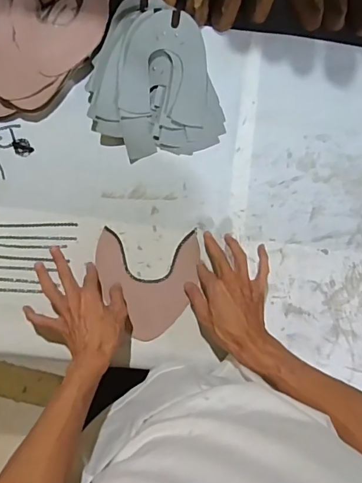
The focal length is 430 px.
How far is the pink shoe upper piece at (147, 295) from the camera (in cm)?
66.5
